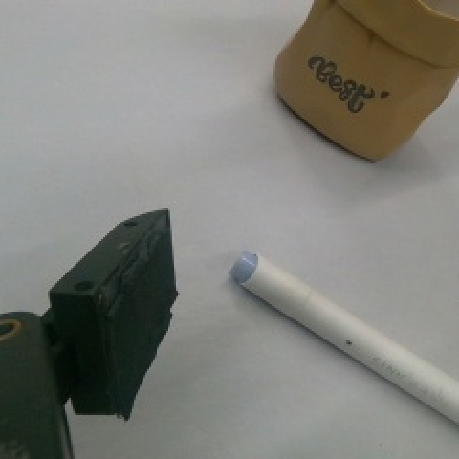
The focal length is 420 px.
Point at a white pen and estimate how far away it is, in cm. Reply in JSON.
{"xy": [391, 366], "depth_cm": 14.1}
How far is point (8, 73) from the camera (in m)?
0.176
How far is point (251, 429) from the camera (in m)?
0.125
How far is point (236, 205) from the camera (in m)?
0.172
